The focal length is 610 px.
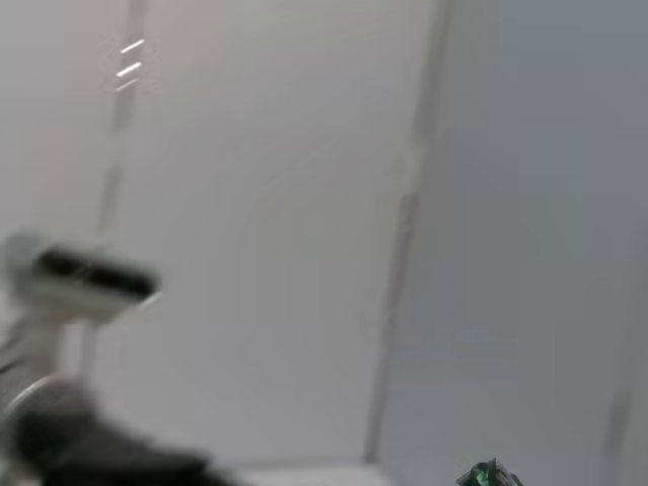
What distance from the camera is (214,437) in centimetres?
78.7

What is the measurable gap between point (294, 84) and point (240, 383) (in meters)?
0.384

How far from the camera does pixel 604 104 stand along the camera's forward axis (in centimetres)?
59.5

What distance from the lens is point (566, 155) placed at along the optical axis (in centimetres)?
63.6

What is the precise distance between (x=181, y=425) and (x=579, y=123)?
1.896 feet

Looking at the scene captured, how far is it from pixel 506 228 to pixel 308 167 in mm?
255

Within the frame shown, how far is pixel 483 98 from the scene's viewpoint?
0.772 metres

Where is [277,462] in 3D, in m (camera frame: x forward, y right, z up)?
(0.800, -0.069, -0.283)

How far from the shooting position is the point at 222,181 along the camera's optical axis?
0.739m

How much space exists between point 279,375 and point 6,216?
0.376m

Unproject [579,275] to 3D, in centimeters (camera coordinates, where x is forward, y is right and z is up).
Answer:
(60.5, 24.4, -3.1)

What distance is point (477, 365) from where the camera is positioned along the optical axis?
73.5 cm

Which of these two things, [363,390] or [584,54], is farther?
[363,390]

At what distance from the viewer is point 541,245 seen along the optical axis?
2.155 ft

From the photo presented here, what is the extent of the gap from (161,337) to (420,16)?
528 millimetres

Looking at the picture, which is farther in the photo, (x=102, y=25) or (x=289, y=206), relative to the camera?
(x=289, y=206)

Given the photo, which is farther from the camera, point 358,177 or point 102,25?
point 358,177

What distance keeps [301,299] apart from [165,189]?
22.4 centimetres

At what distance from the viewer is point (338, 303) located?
0.826m

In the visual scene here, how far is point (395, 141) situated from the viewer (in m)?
0.824

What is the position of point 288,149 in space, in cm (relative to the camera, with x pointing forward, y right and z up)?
(76.6, -5.3, 11.9)
